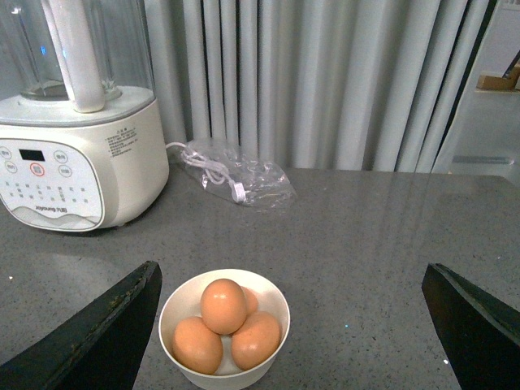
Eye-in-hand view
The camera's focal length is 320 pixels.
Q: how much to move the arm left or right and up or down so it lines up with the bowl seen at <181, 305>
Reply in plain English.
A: Centering the claw on the bowl seen at <181, 305> means moving it 86 mm to the left and 181 mm down.
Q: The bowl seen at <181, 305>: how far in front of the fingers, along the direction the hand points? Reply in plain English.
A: The fingertips would draw level with the bowl seen at <181, 305> after a forward move of 148 mm.
